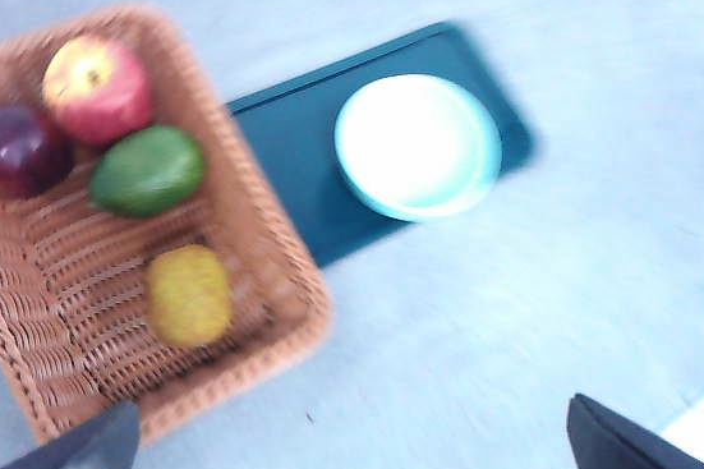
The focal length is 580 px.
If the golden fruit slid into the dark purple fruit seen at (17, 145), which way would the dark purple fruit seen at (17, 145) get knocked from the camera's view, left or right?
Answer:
Left
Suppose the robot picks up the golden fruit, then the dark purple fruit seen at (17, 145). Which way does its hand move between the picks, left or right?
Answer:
Left
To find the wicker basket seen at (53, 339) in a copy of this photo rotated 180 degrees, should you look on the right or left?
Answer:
Right
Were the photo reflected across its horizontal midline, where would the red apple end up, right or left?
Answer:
Left
